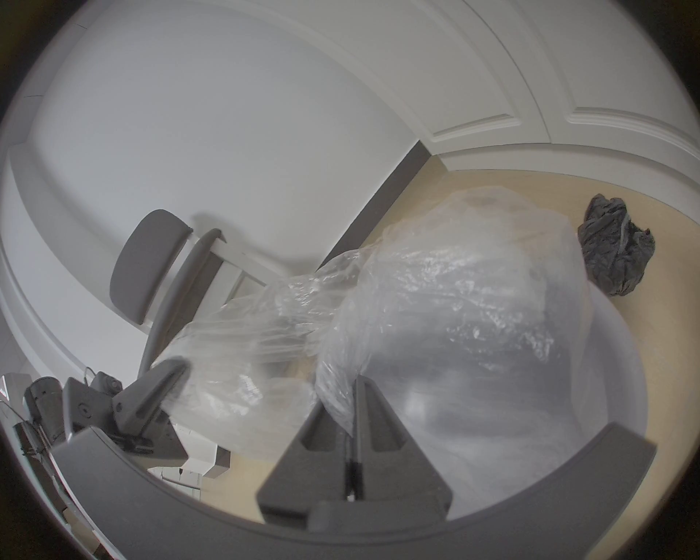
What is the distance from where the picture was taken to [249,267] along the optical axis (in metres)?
0.32

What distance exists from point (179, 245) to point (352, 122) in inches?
30.39

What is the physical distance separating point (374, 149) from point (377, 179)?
0.412 ft

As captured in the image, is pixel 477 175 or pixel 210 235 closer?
pixel 210 235

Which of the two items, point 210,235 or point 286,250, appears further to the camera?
point 286,250

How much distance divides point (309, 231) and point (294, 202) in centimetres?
13.0

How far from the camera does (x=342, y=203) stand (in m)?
0.73

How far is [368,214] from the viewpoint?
2.533ft

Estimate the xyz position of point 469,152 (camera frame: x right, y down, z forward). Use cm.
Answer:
(34.4, -36.6, 42.0)

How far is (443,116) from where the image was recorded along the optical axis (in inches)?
13.85

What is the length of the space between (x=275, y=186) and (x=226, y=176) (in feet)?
0.64

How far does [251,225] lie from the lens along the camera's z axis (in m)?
0.67

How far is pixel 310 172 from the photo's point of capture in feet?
2.12

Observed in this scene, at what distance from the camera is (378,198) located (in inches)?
29.67

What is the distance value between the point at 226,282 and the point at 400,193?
749mm

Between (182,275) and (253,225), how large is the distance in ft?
1.59

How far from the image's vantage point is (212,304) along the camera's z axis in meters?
0.28

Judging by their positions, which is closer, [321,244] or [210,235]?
[210,235]

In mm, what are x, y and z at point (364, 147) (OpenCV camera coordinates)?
(57, -526, 653)

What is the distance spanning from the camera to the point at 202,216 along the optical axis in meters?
0.59

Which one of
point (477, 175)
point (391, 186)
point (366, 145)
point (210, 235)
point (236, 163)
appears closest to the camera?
point (210, 235)

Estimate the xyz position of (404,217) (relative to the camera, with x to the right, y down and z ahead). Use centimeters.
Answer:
(20.2, -23.2, 65.9)

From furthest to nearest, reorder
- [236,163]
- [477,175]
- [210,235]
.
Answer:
[236,163], [477,175], [210,235]
